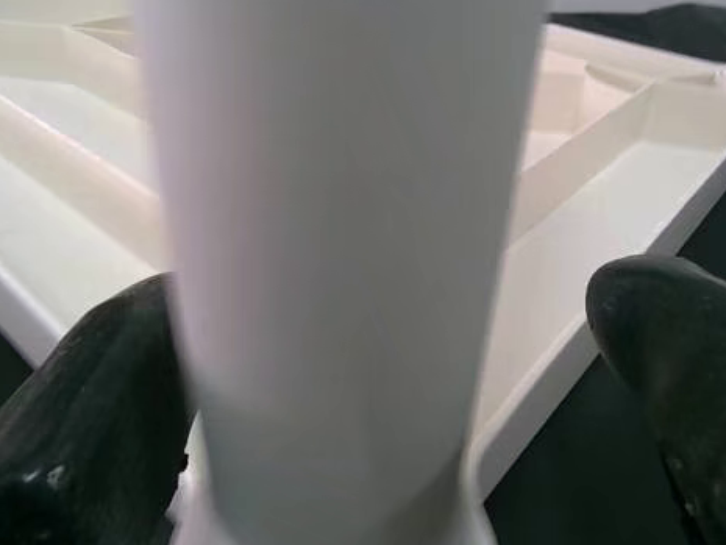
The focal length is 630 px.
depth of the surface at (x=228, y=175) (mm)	54
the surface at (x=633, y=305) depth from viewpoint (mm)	86
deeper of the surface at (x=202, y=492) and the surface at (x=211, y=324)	surface at (x=202, y=492)
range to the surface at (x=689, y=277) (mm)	82
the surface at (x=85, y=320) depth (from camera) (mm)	76
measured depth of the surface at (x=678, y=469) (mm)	72
